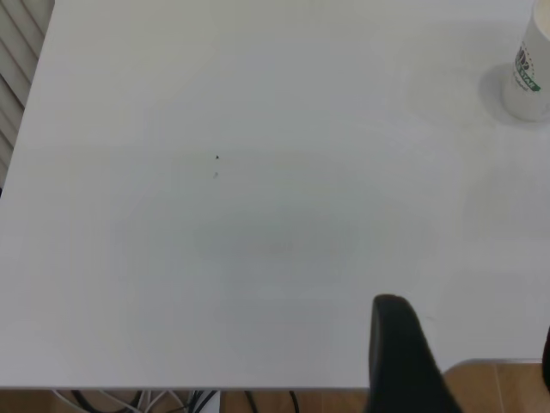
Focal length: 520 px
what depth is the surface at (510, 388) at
The depth is 1215 mm.
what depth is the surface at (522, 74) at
The depth is 526 mm.
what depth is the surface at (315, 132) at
The depth is 567 mm.
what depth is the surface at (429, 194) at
The depth is 530 mm.
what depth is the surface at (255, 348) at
The depth is 460 mm.
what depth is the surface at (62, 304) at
The depth is 481 mm.
